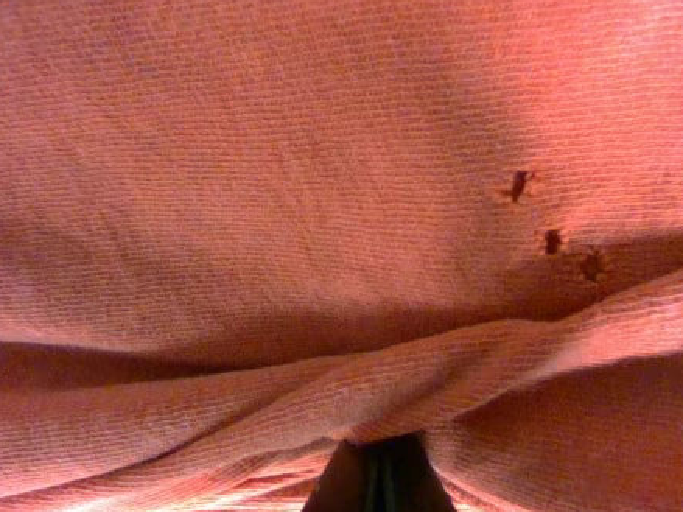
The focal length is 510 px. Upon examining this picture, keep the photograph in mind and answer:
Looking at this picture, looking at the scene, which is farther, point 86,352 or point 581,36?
point 86,352

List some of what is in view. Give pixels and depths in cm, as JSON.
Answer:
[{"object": "cloth", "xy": [353, 185], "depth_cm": 7.5}]

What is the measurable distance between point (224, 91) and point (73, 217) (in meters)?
0.034

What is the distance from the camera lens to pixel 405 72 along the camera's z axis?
68 millimetres

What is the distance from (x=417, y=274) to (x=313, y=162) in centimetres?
2.3

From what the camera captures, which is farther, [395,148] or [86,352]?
[86,352]

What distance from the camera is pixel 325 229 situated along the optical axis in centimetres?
7.9

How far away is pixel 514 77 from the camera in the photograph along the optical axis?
66 millimetres

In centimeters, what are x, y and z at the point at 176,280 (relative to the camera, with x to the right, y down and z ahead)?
(-2.7, 0.4, 8.6)

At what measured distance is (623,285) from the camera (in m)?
0.076

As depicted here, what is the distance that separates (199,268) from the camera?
0.277 feet

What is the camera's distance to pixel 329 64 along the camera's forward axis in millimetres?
70

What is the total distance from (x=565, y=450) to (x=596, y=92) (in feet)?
0.177

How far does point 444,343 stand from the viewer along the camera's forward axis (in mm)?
78

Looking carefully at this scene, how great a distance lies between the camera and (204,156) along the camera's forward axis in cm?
7.8

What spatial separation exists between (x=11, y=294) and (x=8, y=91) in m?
0.033

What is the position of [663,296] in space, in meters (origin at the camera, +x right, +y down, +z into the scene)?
(0.047, 0.006, 0.070)
